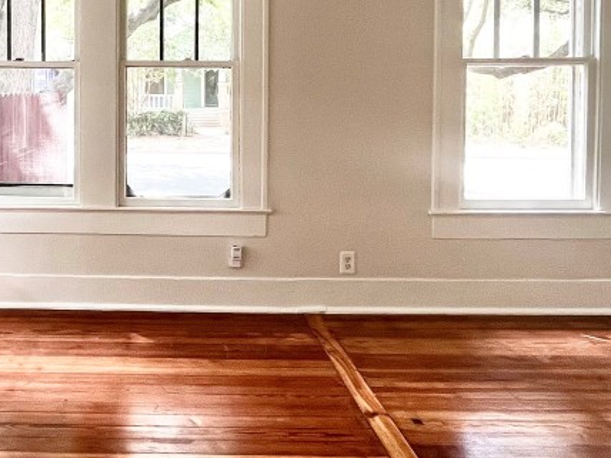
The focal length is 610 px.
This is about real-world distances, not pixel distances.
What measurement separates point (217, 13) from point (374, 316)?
187 cm

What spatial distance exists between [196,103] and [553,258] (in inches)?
84.7

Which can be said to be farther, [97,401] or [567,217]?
[567,217]

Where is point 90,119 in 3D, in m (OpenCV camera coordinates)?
(-1.20, -0.60, 3.19)

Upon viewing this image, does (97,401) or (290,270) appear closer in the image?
(97,401)

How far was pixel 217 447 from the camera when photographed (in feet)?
7.26

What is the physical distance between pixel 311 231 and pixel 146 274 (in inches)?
37.7

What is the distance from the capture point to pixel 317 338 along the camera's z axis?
326 centimetres

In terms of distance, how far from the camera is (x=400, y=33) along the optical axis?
3.43 metres

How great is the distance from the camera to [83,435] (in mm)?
2172

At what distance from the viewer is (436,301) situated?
3.77m

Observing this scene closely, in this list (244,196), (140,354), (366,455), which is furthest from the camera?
(244,196)

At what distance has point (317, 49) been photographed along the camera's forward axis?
3.35 metres

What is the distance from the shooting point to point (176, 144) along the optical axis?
11.1ft

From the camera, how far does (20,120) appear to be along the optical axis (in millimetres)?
3184

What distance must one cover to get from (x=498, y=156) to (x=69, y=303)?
8.38ft

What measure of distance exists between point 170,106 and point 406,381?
1778 millimetres

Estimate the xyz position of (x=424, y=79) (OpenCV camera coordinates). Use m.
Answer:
(0.62, -0.85, 3.51)

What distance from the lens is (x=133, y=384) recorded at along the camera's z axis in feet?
8.46

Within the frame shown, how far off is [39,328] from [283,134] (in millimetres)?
1656

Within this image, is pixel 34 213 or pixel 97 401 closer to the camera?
pixel 97 401

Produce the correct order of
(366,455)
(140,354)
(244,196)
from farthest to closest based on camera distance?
(244,196)
(140,354)
(366,455)

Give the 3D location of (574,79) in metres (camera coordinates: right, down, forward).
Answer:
(1.44, -0.88, 3.76)
